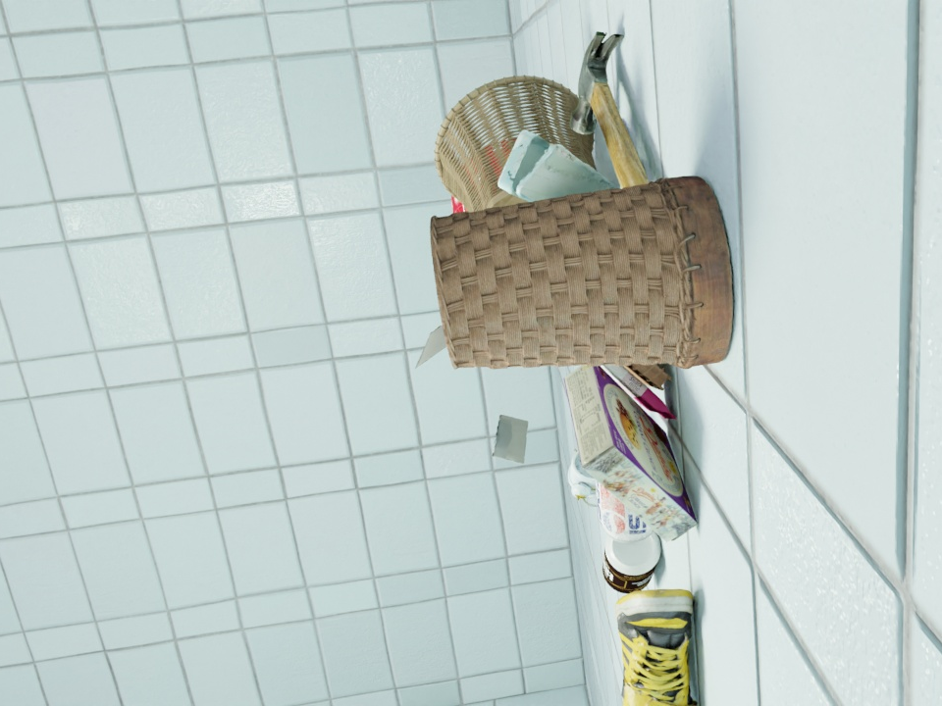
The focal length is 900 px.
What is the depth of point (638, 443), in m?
0.896
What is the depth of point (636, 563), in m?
1.167
